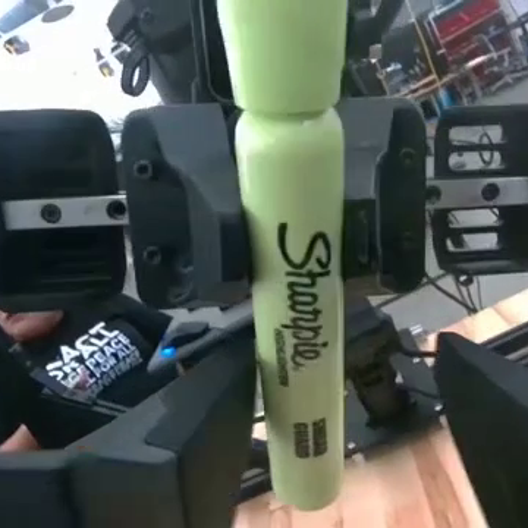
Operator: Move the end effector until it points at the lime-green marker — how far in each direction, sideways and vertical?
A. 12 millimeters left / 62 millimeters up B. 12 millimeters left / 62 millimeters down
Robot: A
